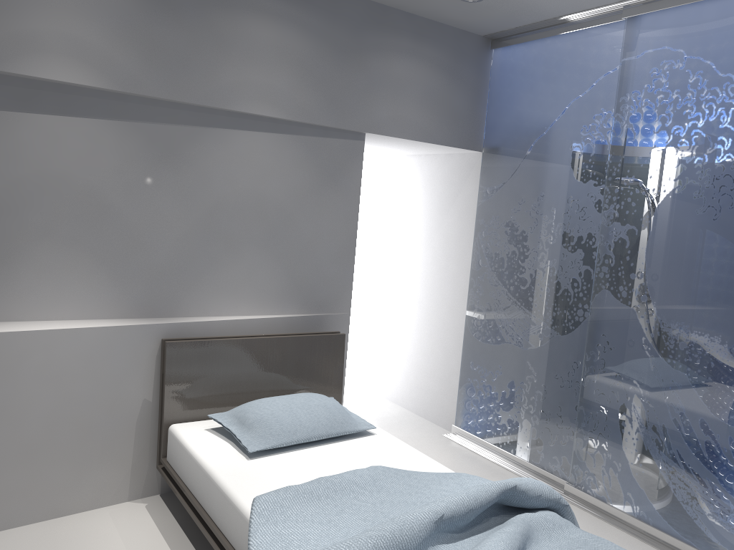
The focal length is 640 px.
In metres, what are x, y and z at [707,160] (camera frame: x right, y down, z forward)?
(1.62, -0.55, 3.02)

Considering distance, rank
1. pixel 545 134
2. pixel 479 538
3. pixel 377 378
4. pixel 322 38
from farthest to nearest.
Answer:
pixel 377 378 → pixel 545 134 → pixel 322 38 → pixel 479 538

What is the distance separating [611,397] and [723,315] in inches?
29.8

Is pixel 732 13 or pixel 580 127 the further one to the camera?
pixel 580 127

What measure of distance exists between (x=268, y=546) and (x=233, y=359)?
138 cm

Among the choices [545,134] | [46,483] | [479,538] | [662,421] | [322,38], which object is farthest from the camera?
[545,134]

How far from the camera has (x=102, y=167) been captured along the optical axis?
3.04 metres

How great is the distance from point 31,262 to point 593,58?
3.13 metres

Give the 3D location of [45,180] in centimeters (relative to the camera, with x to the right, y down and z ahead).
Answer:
(-147, -44, 292)

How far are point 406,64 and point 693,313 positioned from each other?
2149 millimetres

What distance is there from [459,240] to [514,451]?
148 cm

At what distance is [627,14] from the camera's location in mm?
3379

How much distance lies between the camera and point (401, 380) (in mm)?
5095

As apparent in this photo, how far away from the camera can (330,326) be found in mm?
3850

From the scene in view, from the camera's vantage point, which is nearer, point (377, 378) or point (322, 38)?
point (322, 38)

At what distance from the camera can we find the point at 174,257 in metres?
3.29

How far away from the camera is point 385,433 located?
10.6ft

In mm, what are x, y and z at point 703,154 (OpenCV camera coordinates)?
(1607, -577, 3035)

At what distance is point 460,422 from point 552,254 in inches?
55.5

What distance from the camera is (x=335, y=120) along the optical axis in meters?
3.66

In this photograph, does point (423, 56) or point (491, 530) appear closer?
point (491, 530)

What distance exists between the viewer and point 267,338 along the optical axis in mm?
3400

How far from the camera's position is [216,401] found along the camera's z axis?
3273 millimetres
